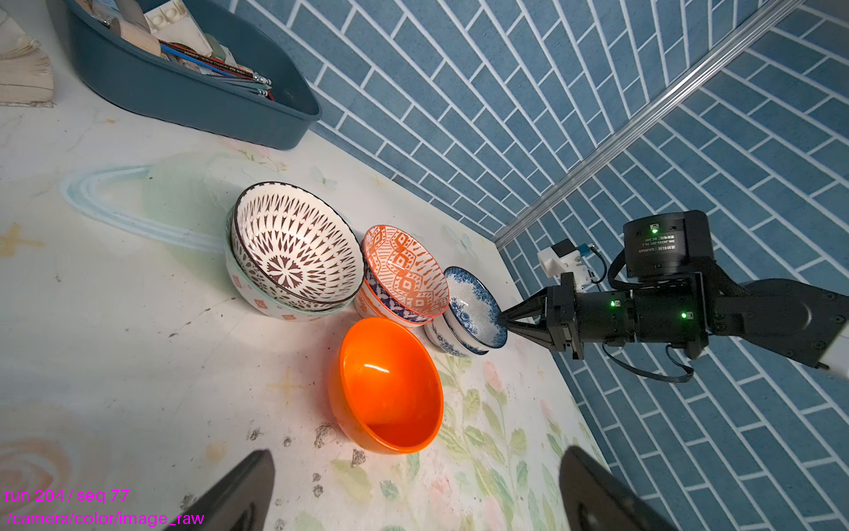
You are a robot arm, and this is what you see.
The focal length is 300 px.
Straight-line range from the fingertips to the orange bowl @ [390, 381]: 20.7 centimetres.
